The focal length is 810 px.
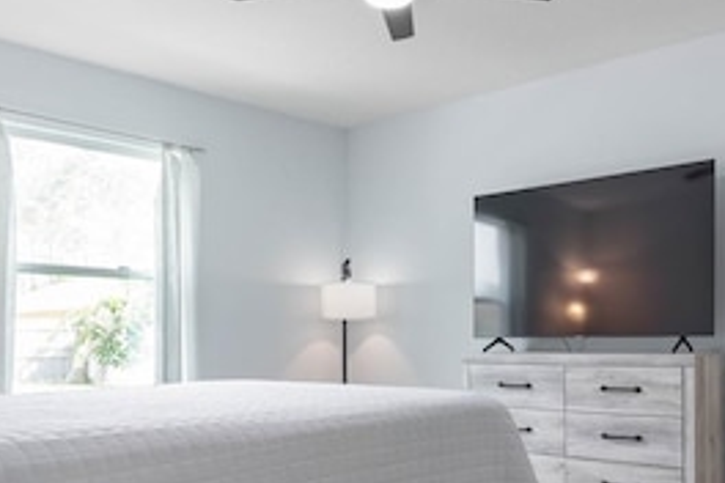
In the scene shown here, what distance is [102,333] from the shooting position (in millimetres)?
4896

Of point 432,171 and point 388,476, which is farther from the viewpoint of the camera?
point 432,171

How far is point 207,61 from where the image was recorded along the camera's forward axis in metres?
4.80

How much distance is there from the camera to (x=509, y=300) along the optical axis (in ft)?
15.4

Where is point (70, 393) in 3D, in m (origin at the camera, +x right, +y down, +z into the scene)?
(-0.95, 0.52, 2.78)

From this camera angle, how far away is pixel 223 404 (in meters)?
2.31

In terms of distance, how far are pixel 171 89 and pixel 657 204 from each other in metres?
3.00

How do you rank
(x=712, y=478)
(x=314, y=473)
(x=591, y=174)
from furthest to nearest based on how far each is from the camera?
(x=591, y=174)
(x=712, y=478)
(x=314, y=473)

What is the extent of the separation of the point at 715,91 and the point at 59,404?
341 cm

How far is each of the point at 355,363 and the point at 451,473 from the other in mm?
3720

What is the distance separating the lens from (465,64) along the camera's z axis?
4.70 metres

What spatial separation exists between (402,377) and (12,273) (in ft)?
8.18

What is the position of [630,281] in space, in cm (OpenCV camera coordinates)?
(141, 21, 409)

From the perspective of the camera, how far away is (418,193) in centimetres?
559

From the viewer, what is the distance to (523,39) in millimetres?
4279

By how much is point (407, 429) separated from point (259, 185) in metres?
3.63

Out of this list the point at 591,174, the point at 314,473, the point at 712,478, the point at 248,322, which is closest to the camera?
the point at 314,473

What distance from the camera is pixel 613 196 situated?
421 centimetres

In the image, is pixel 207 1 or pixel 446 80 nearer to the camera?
pixel 207 1

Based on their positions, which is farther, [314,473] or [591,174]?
[591,174]

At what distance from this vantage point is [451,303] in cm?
532

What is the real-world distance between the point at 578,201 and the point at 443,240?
1.22 m

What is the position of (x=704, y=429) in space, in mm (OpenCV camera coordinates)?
(1631, 894, 3614)
